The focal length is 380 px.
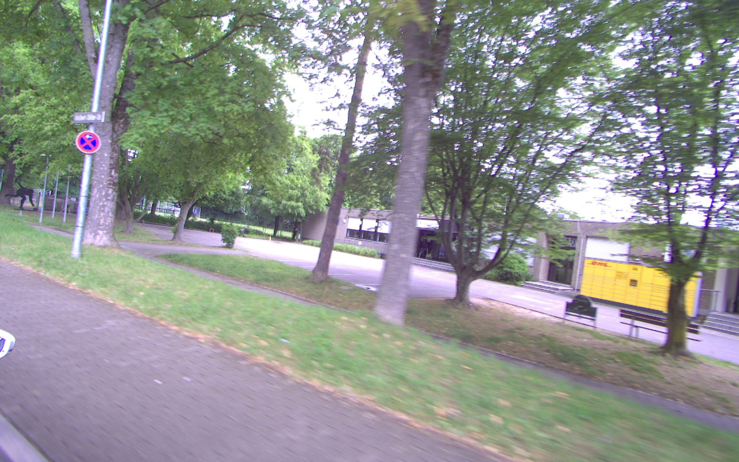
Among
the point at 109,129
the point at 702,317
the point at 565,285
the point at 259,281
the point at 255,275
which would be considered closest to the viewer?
the point at 109,129

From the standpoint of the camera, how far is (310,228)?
47120mm

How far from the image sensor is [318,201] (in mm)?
42822

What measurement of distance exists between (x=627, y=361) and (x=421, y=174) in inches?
302

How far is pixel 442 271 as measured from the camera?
27.3m

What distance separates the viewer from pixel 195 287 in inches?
254

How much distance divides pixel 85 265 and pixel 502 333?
996 centimetres

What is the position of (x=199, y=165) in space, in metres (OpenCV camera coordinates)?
(-7.16, -3.05, 15.81)

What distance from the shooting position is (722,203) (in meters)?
9.06

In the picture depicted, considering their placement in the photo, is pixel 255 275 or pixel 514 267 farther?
pixel 514 267

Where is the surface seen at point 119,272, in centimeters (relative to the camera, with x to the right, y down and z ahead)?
(-461, 55, 694)

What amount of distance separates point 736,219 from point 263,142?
1292 centimetres

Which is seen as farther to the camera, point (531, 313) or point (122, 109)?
point (531, 313)

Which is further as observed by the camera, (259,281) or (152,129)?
(259,281)

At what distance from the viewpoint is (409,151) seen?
18.1 feet

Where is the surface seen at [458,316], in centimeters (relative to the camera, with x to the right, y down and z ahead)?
(277, 229, 1206)

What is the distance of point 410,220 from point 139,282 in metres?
4.60

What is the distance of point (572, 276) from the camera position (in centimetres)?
2225

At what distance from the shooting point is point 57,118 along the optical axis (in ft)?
67.9

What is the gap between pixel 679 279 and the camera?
9.71 metres

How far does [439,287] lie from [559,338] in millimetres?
7505

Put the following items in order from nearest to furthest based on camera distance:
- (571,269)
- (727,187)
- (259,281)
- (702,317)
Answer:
(727,187)
(259,281)
(702,317)
(571,269)

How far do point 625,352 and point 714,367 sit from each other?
2.16m
